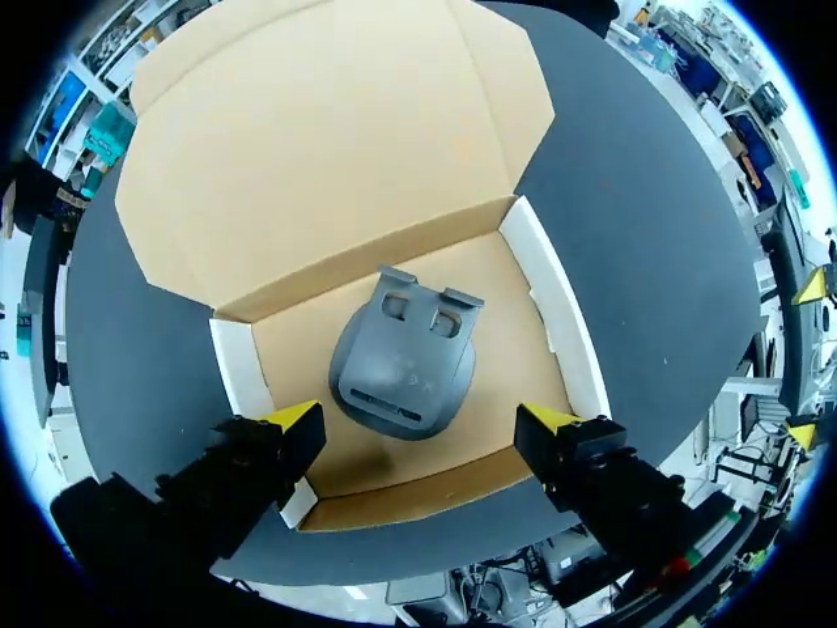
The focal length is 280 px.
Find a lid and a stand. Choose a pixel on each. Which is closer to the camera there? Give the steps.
Lid: at (328, 131), depth: about 10.3 cm
Stand: at (403, 368), depth: about 14.3 cm
Comparison: 10.3 < 14.3
Closer: lid
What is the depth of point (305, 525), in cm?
12.0
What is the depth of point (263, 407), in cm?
15.0
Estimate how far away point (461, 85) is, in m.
0.102
